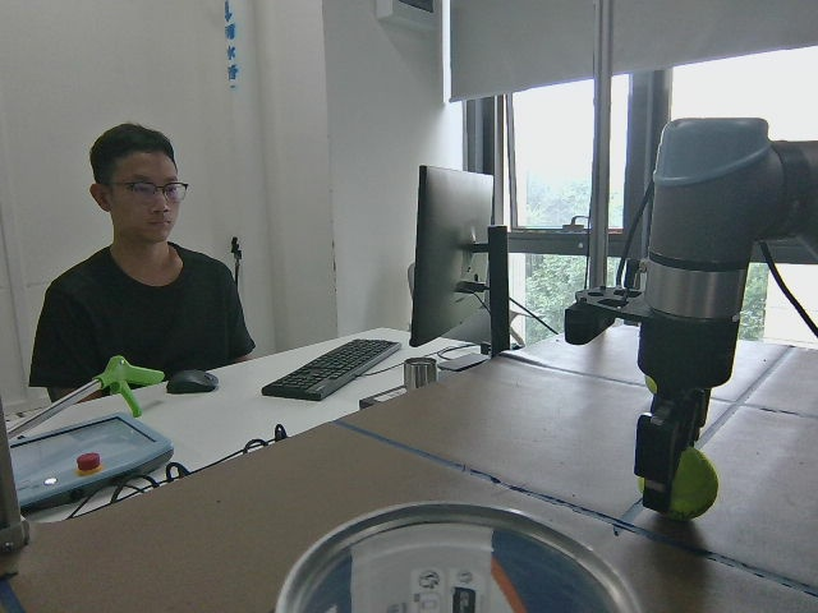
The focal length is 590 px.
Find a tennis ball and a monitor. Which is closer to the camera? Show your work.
Tennis ball: at (694, 492), depth ≈ 51.4 cm
Monitor: at (455, 198), depth ≈ 115.8 cm
Compare the depths: 51.4 < 115.8
Closer: tennis ball
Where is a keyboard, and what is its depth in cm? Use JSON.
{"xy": [334, 369], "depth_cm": 135.3}
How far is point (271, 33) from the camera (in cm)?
247.2
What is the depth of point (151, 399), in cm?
123.6
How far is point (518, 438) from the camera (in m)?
0.733
